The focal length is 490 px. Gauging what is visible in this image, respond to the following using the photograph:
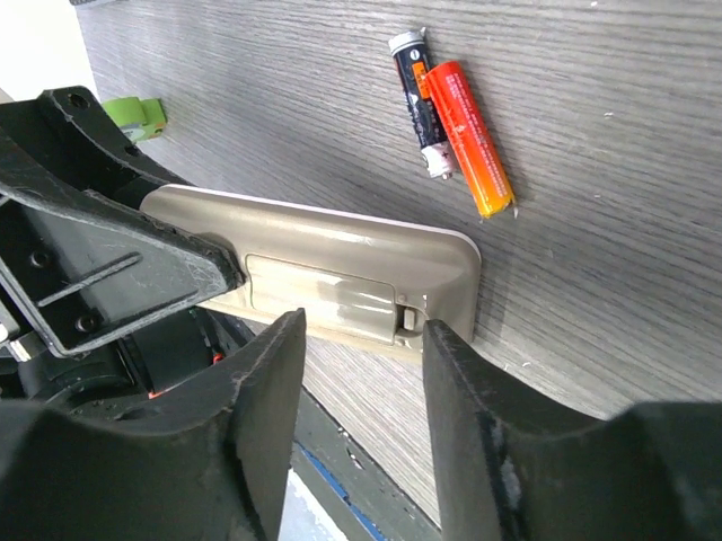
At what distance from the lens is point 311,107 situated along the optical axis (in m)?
0.201

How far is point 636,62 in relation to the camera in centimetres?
10.0

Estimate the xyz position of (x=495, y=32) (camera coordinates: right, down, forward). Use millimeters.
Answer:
(35, -61, 124)

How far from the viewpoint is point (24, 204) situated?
18.4 cm

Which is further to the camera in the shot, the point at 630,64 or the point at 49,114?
the point at 49,114

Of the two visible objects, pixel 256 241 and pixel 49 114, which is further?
pixel 49 114

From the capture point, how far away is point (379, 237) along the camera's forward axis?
151mm

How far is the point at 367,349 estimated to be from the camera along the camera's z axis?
6.58 inches

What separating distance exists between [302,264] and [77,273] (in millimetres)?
95

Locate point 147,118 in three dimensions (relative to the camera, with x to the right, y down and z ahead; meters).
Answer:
(-0.150, -0.106, 0.344)

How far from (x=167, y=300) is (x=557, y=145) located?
142mm

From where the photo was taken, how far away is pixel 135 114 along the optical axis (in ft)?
1.104

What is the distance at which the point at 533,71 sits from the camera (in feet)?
0.392

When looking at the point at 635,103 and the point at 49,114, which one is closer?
the point at 635,103

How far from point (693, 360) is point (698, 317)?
1.1 centimetres

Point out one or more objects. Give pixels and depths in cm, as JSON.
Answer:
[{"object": "beige remote control", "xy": [342, 265], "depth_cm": 15.7}, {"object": "orange battery", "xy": [468, 135], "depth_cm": 13.1}, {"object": "dark battery", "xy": [421, 102], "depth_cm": 14.0}, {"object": "battery cover", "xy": [319, 298], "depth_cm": 16.4}]

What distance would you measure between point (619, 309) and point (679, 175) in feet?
0.121

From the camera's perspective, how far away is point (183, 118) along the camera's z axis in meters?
0.326
